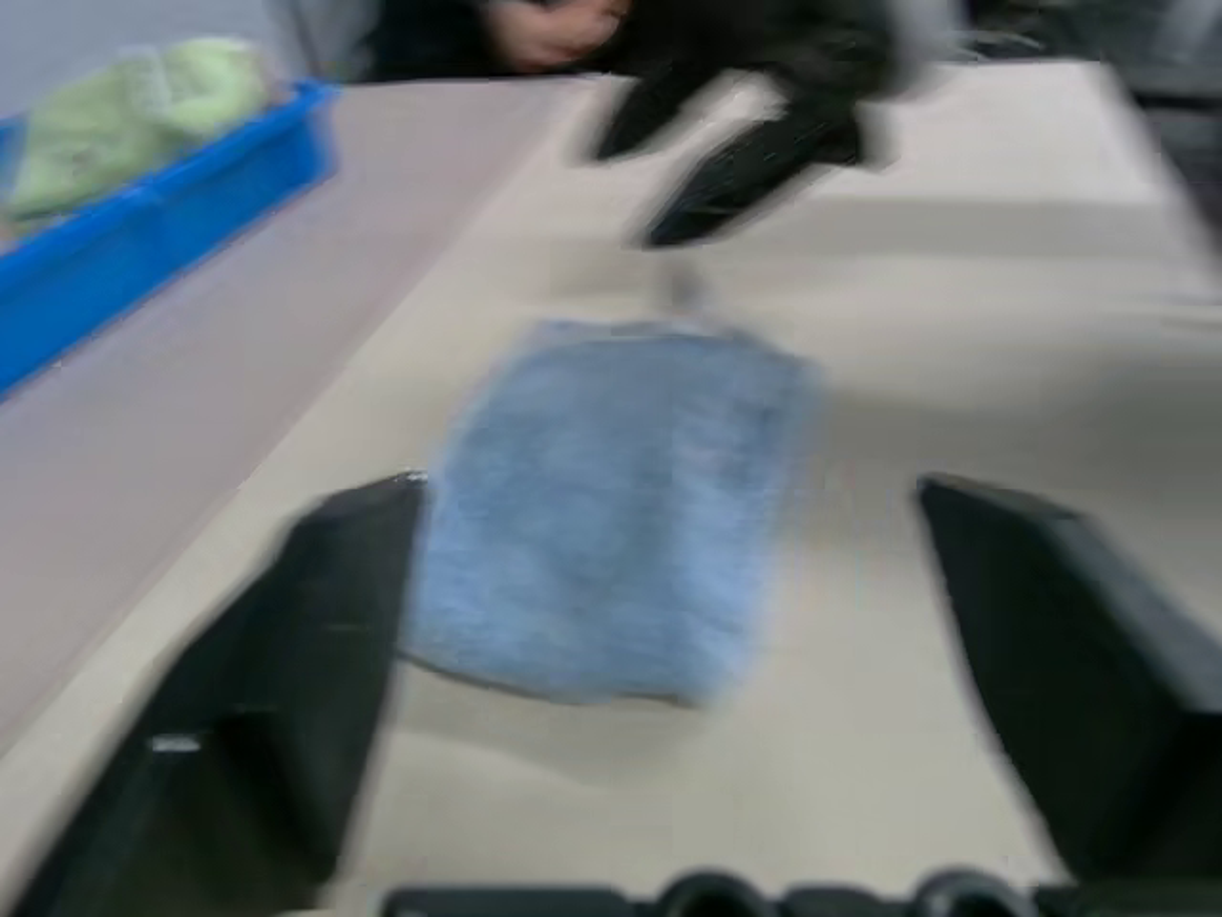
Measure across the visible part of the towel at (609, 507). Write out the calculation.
True size ≈ 12.4 cm
Endpoints: (440, 465), (768, 547)
Size in pixels = √((768 − 440)² + (547 − 465)²) = 338 px
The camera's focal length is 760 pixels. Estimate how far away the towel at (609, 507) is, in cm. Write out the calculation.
Depth = focal length × true size / size in pixels = 760 × 12.4 / 338 = 27.9 cm
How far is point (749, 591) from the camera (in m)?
0.229
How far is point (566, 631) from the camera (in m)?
0.222
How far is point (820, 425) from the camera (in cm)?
28.6
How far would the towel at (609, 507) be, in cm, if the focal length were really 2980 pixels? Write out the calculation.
Depth = focal length × true size / size in pixels = 2980 × 12.4 / 338 = 109.3 cm
